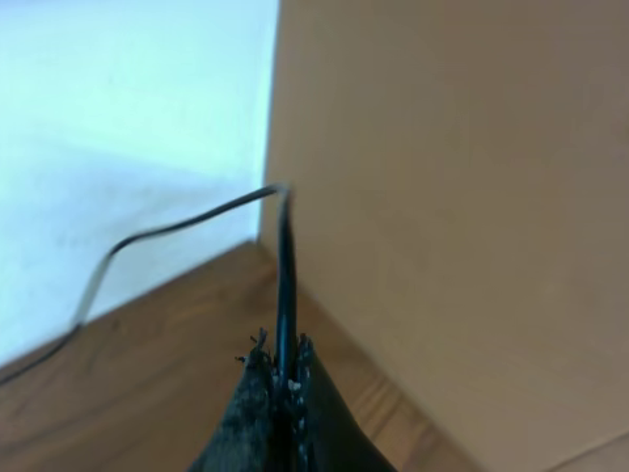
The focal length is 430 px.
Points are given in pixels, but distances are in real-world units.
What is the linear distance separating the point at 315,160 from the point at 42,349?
0.373 meters

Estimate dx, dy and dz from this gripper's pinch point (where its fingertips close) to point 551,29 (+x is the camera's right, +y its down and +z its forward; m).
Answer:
(0.150, -0.158, 0.172)

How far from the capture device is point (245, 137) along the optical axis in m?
0.486

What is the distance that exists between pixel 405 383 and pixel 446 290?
15.5cm

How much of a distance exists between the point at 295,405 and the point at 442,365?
405mm

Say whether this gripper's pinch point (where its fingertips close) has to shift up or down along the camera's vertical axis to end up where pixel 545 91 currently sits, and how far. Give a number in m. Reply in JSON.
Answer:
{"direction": "up", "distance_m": 0.126}

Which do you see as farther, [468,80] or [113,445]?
[113,445]

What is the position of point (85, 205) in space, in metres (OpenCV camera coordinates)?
(-0.217, -0.029, 0.383)

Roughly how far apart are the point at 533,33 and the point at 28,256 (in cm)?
43.8

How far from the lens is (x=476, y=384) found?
1.372 ft

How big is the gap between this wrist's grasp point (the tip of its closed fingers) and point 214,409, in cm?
39.9

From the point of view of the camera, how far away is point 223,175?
0.498 m

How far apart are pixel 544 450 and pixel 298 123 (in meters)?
0.384

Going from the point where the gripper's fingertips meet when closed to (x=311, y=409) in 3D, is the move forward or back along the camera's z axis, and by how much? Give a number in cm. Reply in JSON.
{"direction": "back", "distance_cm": 2.6}

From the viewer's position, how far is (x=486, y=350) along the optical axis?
1.289 ft

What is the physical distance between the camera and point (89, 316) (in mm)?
481

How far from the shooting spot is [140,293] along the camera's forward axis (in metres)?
0.521

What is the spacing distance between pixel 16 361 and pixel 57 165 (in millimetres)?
247

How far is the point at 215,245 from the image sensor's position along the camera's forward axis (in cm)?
57.3

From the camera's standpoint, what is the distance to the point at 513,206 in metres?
0.326

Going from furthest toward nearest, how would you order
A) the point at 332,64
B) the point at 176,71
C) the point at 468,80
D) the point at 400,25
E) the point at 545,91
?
the point at 332,64, the point at 176,71, the point at 400,25, the point at 468,80, the point at 545,91

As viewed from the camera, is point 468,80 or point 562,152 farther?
point 468,80

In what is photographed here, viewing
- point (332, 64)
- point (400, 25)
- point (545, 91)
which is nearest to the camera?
point (545, 91)

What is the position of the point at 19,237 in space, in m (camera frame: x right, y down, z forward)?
(-0.264, 0.002, 0.354)

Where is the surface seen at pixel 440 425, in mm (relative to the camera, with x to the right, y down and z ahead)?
(137, 208, 481)

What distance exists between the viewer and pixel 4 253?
35.2 cm

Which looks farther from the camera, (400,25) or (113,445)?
(113,445)
